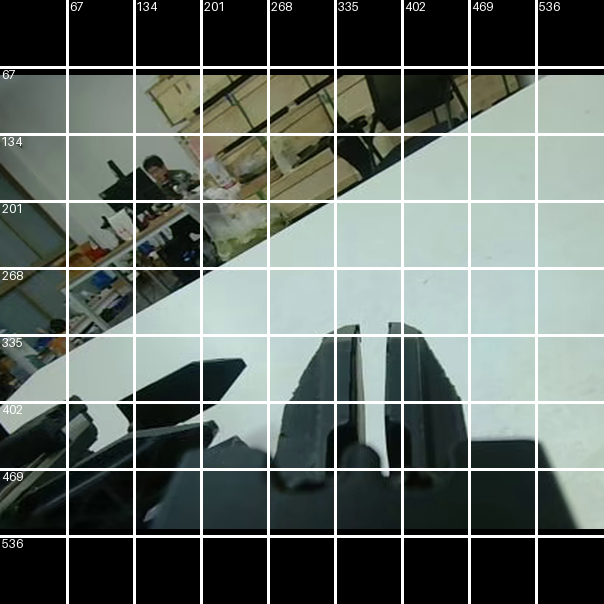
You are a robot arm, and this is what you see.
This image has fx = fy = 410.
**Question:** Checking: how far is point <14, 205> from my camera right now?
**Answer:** About 5.42 m.

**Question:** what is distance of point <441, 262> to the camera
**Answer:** About 0.31 m.

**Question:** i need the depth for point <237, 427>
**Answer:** About 0.29 m.

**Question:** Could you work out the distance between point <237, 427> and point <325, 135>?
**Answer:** About 2.89 m.

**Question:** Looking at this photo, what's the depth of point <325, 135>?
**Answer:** About 2.92 m.

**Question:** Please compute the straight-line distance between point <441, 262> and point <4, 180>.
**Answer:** About 6.31 m.

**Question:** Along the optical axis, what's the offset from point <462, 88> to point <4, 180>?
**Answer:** About 2.96 m.

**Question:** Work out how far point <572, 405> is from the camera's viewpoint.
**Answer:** About 0.15 m.

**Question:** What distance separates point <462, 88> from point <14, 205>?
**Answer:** About 5.10 m.

